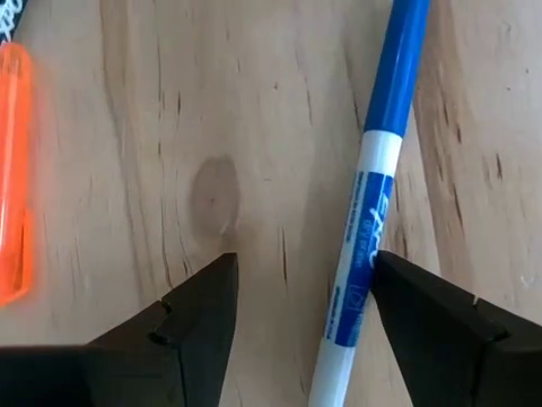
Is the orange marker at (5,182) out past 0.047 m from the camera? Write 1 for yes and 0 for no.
1
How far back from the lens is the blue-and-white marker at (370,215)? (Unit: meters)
The depth is 0.083 m.
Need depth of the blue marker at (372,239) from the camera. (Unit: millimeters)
Somewhere near 84 mm.
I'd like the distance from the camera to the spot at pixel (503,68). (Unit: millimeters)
About 86 mm from the camera.
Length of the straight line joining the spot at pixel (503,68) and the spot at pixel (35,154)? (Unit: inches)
Looks like 4.7 in.
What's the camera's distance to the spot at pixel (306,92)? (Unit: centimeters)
Its depth is about 9.0 cm.
